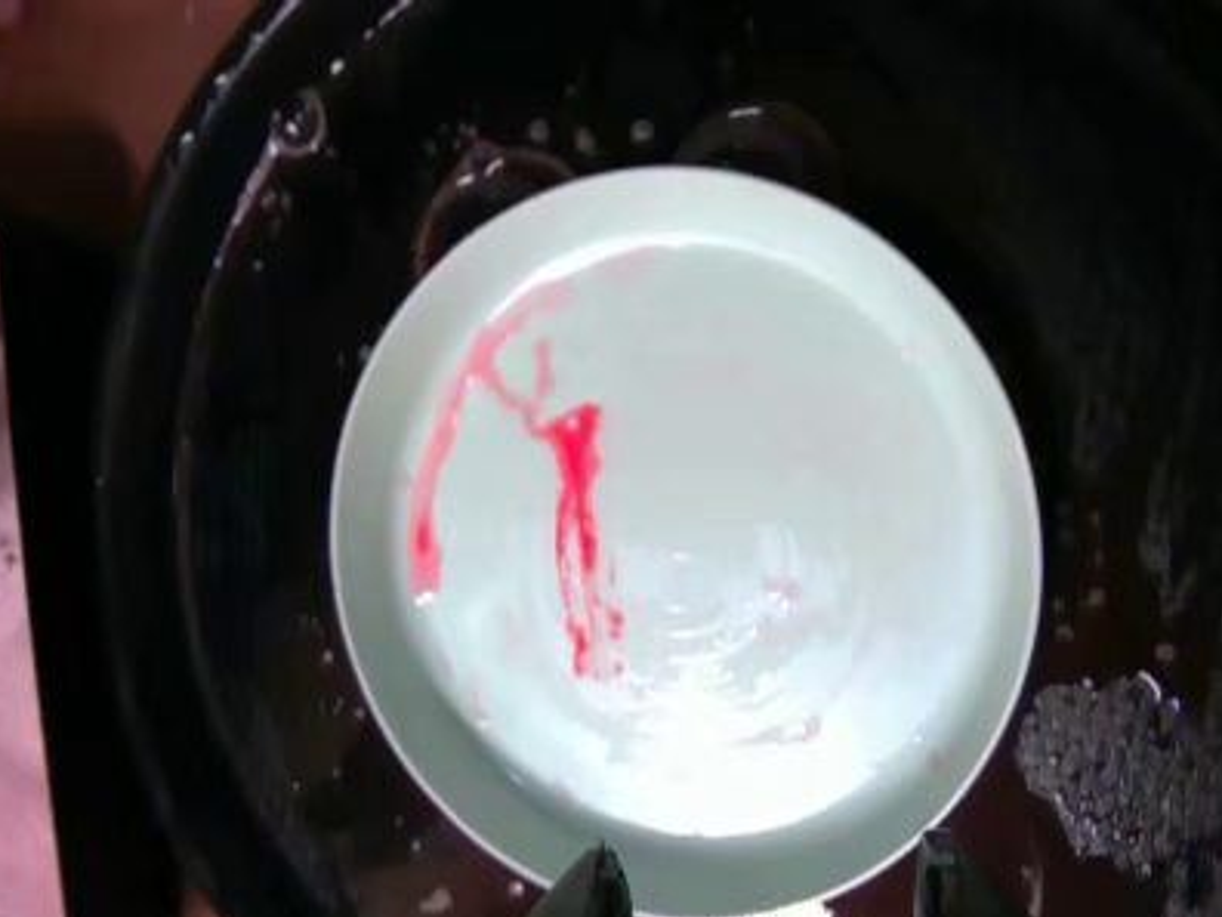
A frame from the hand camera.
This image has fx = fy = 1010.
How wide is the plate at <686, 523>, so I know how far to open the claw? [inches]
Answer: 7.2 inches
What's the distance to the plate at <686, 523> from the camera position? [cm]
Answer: 25.9 centimeters
